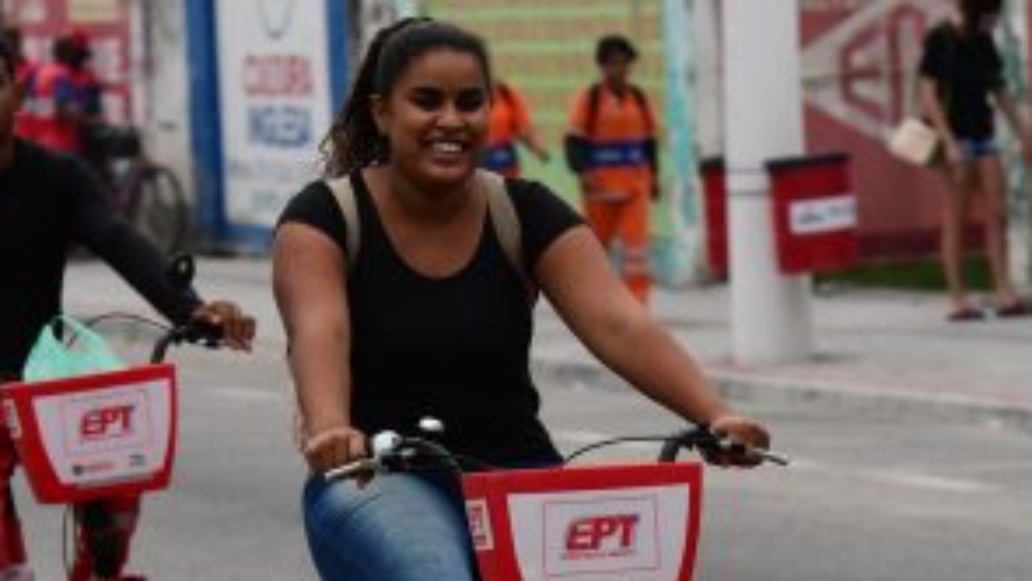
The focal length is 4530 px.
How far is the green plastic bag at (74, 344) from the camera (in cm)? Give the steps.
Edges: (21, 379), (126, 363)
True size ~ 21.9 cm
Apparent size = sqrt((126 - 21)**2 + (379 - 363)**2) = 106 px
Depth = focal length * true size / apparent size = 4530 * 21.9 / 106 = 935.9 cm
